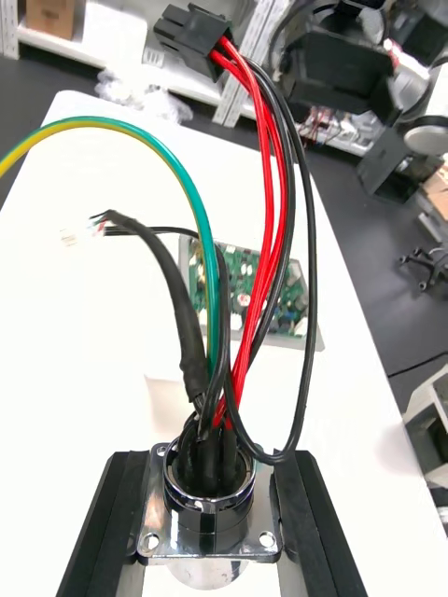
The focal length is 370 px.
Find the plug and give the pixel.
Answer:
[195,33]

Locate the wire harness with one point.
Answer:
(270, 205)

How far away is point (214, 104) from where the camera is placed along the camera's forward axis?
2.679 metres

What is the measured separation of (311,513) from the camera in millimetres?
88

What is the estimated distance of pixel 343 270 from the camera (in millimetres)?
896

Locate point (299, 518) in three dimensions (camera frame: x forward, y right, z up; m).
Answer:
(0.087, 0.019, -0.053)

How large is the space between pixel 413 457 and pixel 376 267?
71.89 inches

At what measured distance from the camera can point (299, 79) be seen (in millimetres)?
371

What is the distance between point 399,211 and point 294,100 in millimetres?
2932

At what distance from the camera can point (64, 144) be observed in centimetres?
79.0

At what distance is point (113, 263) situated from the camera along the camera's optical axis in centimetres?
64.0

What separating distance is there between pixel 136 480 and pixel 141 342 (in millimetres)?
479

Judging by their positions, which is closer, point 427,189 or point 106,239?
point 106,239

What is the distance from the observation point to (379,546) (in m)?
0.506

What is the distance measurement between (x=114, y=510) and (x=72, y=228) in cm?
64.0

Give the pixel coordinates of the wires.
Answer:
(267, 168)

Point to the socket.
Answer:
(207, 523)

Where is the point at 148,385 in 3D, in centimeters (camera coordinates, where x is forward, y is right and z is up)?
(52.6, -10.3, -12.7)

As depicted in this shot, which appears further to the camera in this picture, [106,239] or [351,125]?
[351,125]

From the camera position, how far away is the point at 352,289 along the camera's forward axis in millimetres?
858

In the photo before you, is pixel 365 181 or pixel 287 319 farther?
pixel 365 181
